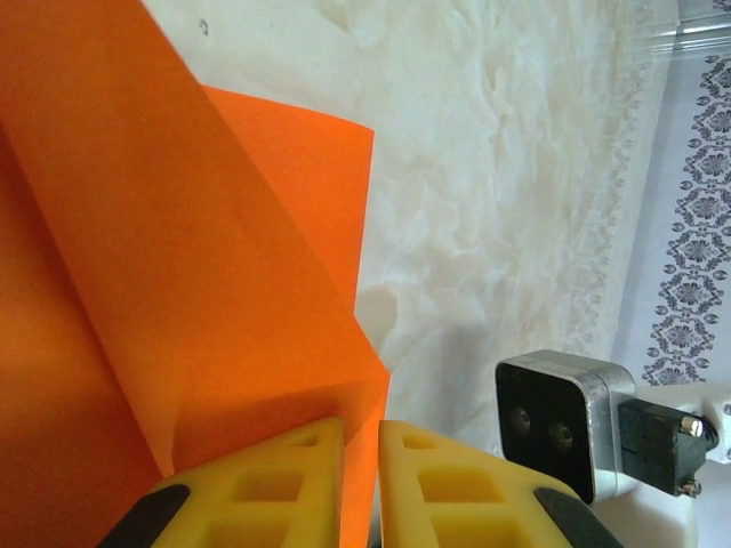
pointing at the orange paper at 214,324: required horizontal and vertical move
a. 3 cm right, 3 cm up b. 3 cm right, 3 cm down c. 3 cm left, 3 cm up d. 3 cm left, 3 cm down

c. 3 cm left, 3 cm up

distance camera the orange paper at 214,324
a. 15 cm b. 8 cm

b. 8 cm

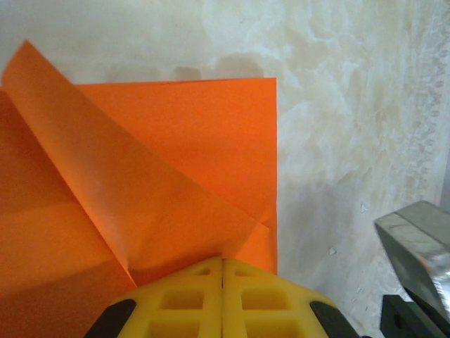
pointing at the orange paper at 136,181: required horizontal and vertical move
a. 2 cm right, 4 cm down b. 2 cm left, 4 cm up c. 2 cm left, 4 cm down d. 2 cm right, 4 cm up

b. 2 cm left, 4 cm up

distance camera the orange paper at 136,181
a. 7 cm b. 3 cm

a. 7 cm

